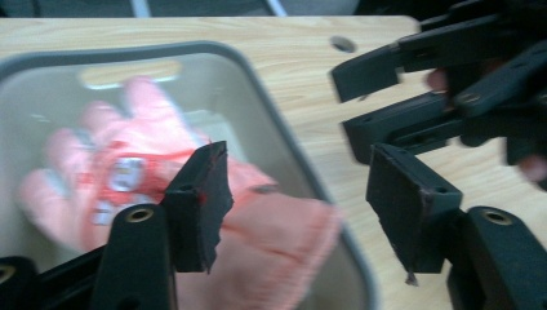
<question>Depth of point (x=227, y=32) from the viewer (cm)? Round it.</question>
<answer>~43 centimeters</answer>
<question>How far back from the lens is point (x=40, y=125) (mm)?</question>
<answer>~235 millimeters</answer>
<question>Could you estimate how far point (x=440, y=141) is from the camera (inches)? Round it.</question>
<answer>~5 inches</answer>
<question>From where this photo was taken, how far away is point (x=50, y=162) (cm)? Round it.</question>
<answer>~17 centimeters</answer>
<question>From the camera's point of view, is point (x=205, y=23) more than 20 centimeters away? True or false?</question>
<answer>true</answer>
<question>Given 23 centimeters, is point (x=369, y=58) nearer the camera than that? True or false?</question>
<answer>true</answer>
